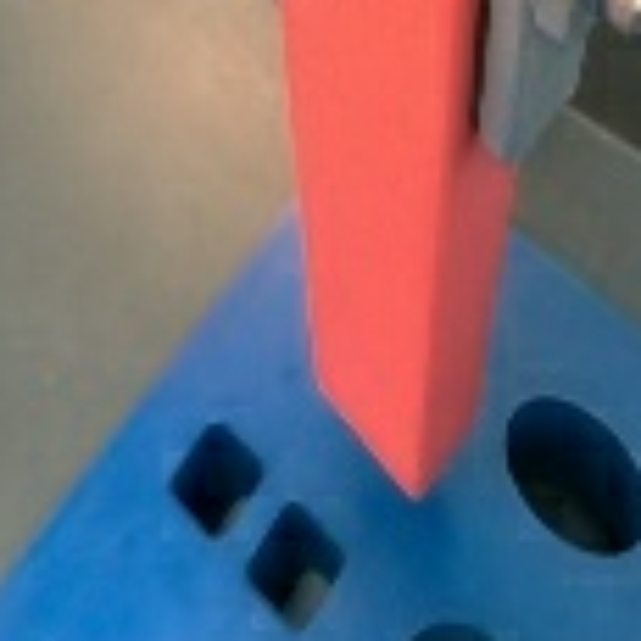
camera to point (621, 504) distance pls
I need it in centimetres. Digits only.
28.1

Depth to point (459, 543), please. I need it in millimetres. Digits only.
258

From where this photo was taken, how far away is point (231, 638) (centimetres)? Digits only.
25.5

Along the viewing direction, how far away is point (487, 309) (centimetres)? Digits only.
19.3

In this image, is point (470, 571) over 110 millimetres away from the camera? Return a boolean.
true

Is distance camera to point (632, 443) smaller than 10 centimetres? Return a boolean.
false

